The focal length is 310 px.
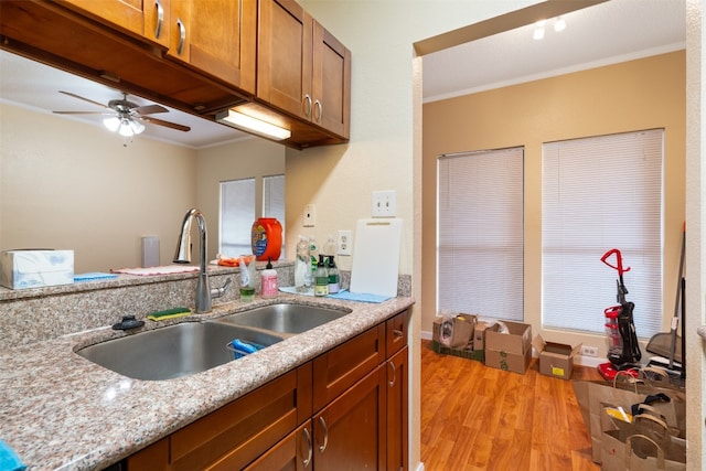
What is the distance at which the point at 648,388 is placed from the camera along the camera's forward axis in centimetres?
166

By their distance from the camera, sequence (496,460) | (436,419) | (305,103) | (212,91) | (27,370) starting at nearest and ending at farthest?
(27,370), (212,91), (305,103), (496,460), (436,419)

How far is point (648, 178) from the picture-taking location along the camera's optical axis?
258 centimetres

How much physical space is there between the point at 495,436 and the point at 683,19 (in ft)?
10.4

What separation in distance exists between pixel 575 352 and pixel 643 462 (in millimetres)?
1577

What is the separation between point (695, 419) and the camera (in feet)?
3.48

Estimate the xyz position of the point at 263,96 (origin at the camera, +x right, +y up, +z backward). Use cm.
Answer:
(-33, 52, -114)

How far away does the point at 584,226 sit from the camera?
2.81 m

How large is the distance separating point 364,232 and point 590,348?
259 centimetres

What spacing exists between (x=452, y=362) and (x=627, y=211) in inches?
79.7

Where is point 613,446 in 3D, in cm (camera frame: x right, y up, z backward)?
(122, -98, -143)

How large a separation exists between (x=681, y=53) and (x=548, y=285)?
214 centimetres

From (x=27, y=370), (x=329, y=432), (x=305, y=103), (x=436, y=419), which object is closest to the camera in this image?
(x=27, y=370)

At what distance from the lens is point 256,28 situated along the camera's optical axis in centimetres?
112

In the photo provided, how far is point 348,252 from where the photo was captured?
165cm

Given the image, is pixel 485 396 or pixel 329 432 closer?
pixel 329 432

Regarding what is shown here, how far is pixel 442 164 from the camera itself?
3459mm

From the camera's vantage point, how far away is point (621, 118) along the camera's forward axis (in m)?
2.64

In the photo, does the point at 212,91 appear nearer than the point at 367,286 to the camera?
Yes

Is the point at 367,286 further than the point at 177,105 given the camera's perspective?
Yes

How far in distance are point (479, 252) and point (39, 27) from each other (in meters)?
3.36

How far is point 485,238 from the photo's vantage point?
127 inches

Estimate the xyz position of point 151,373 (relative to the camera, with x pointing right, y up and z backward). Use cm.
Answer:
(-64, -44, -97)
